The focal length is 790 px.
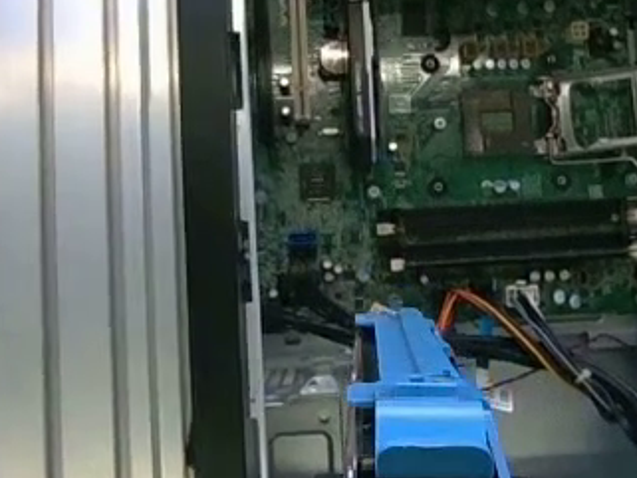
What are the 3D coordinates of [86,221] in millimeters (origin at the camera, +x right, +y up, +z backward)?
(-138, 11, -479)

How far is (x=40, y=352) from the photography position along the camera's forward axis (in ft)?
1.554

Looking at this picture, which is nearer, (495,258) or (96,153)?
(495,258)

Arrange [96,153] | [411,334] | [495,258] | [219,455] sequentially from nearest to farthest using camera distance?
[411,334] → [219,455] → [495,258] → [96,153]

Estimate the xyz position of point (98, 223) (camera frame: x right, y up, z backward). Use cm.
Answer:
(-13.1, 1.0, -47.9)

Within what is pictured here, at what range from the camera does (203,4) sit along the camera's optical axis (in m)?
0.310

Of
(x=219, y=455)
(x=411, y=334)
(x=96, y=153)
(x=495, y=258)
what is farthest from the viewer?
(x=96, y=153)

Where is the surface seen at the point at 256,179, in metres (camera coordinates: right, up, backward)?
(-0.035, 0.035, -0.463)

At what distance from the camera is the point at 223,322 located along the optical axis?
0.302 m

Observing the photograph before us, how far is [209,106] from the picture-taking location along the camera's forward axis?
30.7 cm

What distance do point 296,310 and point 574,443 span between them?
0.194m

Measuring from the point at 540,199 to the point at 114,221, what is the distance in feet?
0.841

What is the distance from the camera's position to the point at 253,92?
1.514 ft

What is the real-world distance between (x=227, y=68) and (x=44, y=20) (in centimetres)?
23.2

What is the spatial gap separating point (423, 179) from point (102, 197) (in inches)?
7.59

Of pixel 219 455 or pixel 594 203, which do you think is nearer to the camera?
pixel 219 455

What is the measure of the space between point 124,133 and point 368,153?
6.61 inches

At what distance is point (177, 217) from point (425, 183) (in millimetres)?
150

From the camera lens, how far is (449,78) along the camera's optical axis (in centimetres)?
46.8

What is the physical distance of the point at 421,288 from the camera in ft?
1.485

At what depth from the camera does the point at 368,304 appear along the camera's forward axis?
45.7 cm

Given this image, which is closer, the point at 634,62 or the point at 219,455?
the point at 219,455

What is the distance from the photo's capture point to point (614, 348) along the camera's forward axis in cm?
46.2
